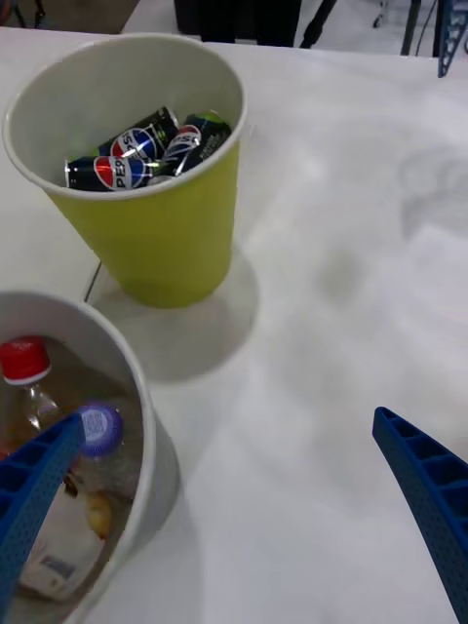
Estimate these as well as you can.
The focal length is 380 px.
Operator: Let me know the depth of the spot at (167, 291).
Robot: 44.3 cm
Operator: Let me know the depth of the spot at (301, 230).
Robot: 53.4 cm
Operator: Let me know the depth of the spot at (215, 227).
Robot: 37.6 cm
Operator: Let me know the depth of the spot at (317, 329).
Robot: 46.9 cm
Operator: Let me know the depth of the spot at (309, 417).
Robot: 42.3 cm
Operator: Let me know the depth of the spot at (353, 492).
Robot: 38.8 cm
